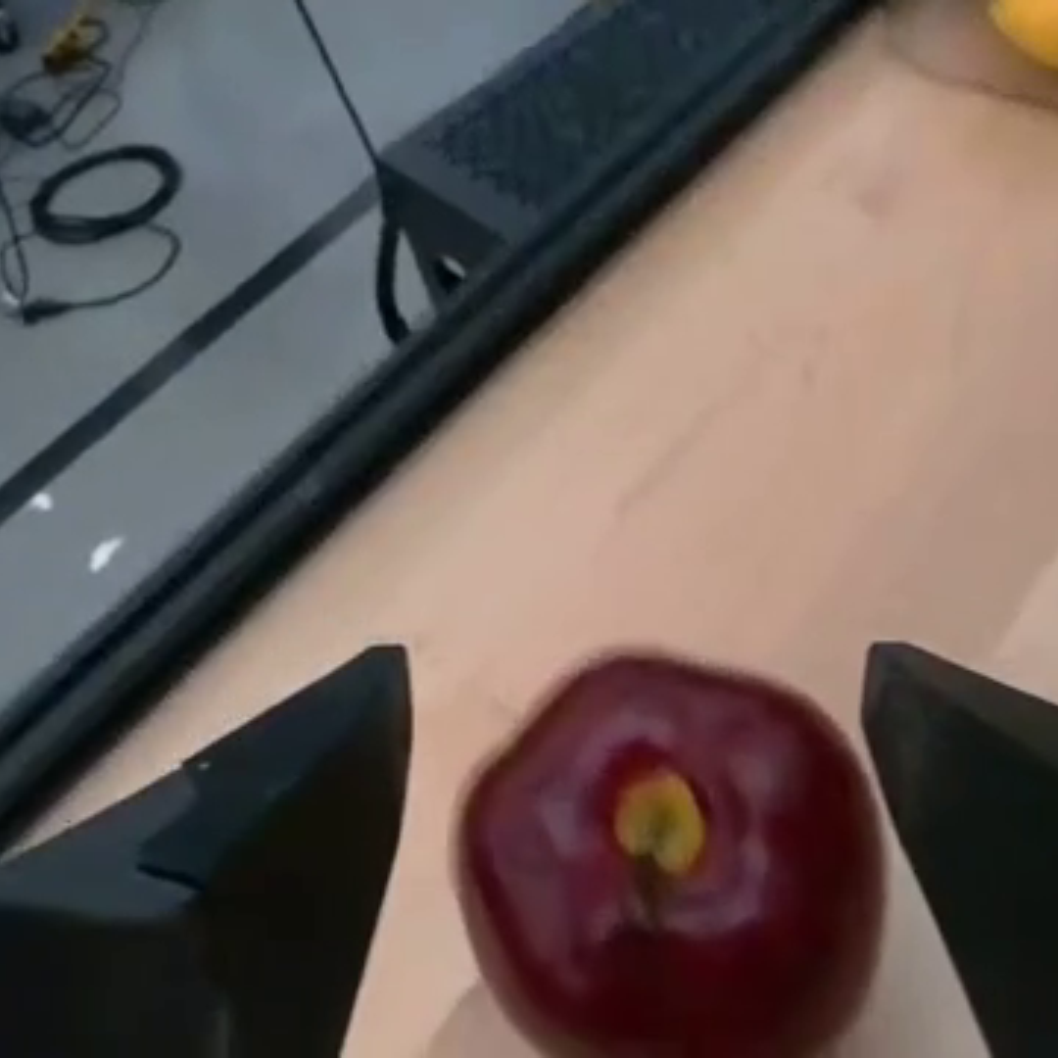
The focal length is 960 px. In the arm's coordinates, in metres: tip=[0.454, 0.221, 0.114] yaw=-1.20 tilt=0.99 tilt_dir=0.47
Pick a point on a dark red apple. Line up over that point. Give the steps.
Dark red apple: at (668, 821)
Spot straight below the gripper: (653, 811)
Error right in the image ≈ 0.002 m
Error up in the image ≈ -0.002 m
Image right, in the arm's axes = (cos(yaw), sin(yaw)) = (cos(-1.20), sin(-1.20)) = (0.362, -0.932)
Image up, in the arm's axes = (-sin(yaw), cos(yaw)) = (0.932, 0.362)
Move = error right × image right + error up × image up = 0.002 × (0.362, -0.932) + (-0.002) × (0.932, 0.362) = (-0.001, -0.003) m
New position = tip + move = (0.454, 0.221) + (-0.001, -0.003) = (0.453, 0.218) m
Length of the move = √((-0.001)² + (-0.003)²) = 0.003 m
Lined up before moving (within 0.02 m)? 0.003 < 0.02, so yes
